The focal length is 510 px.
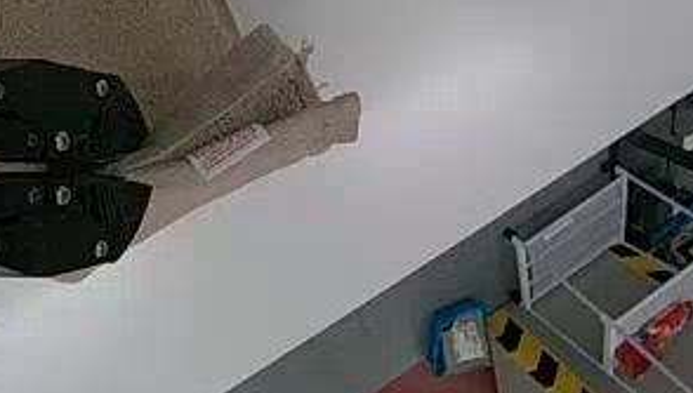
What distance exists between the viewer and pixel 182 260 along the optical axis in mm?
383

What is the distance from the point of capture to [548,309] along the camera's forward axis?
217.3 centimetres

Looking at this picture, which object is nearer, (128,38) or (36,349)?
(128,38)

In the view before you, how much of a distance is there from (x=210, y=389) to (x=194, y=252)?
0.15 m

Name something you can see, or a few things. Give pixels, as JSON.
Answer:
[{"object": "white label", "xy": [229, 151]}]

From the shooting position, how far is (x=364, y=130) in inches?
15.84

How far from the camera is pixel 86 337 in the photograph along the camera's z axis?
376 mm

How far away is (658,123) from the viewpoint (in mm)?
2112

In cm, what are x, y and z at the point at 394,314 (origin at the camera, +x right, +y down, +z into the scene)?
(17.5, 43.2, 192.9)

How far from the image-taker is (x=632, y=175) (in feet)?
7.21

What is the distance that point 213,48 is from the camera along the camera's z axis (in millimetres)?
300

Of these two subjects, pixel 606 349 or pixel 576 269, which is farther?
pixel 576 269

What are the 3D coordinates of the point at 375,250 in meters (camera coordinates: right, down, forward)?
(0.026, 0.049, 0.477)

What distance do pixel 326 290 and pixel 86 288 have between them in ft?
0.67

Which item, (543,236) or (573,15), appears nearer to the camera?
(573,15)

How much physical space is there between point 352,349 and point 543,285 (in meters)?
0.85

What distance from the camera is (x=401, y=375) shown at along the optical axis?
2.16 metres

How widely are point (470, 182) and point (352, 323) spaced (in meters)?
1.42
